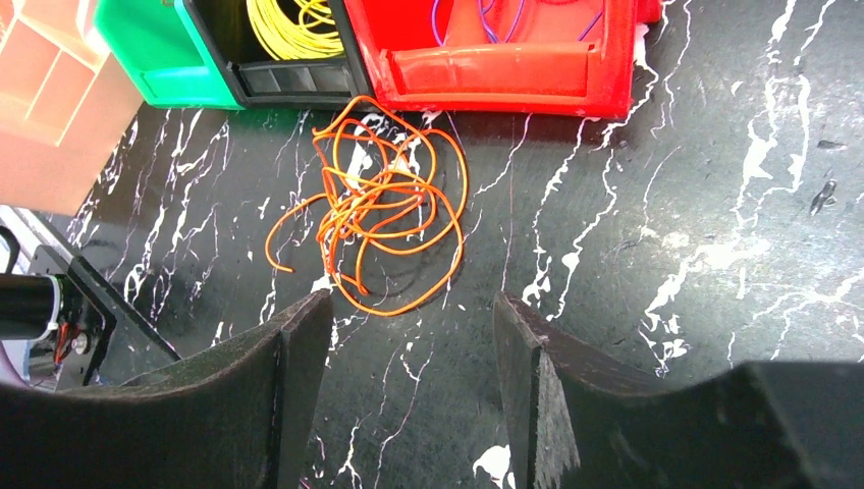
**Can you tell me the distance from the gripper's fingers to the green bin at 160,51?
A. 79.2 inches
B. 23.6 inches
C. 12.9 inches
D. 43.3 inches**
C

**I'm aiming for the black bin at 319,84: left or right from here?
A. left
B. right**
A

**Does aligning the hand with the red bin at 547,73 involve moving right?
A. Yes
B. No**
A

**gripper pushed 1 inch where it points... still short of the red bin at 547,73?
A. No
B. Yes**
B

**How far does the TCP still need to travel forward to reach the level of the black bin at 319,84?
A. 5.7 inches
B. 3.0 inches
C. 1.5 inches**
A

